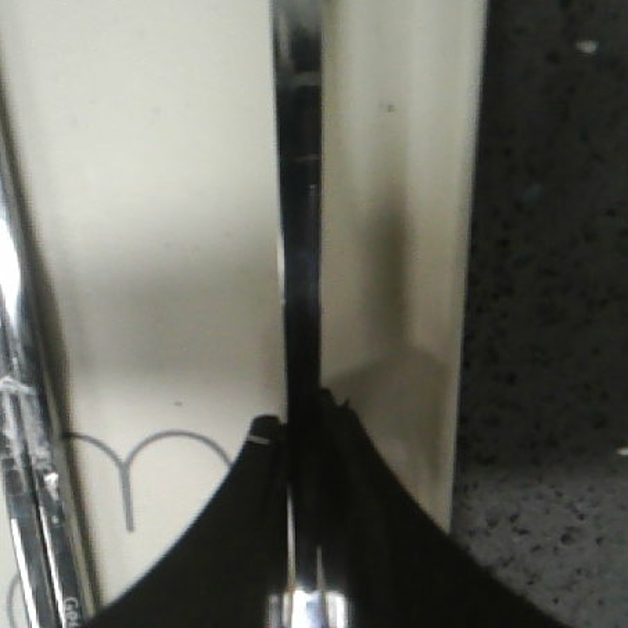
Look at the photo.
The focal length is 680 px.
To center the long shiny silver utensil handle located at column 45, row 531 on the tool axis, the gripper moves 5 centimeters to the left and 3 centimeters down.
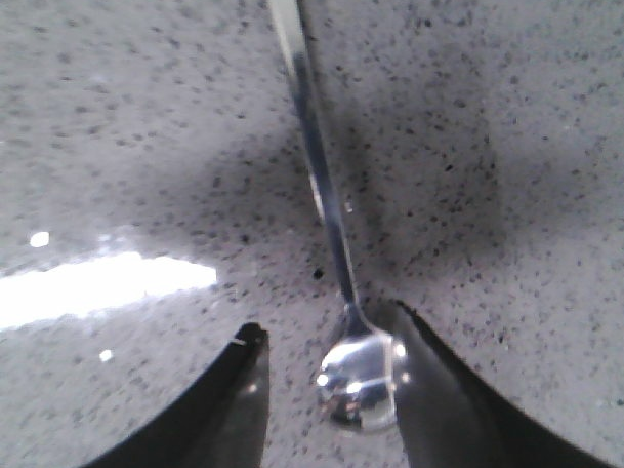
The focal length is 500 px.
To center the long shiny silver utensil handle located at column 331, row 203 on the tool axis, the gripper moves 0 centimeters to the left and 2 centimeters up.
